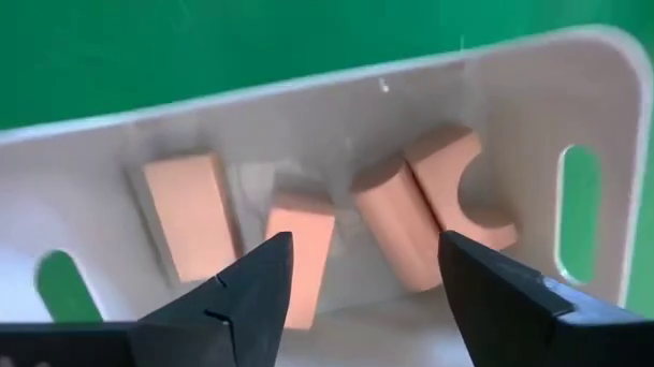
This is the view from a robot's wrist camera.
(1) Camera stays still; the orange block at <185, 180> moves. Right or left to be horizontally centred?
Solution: Right
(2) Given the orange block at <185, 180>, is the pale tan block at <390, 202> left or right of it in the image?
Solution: Right
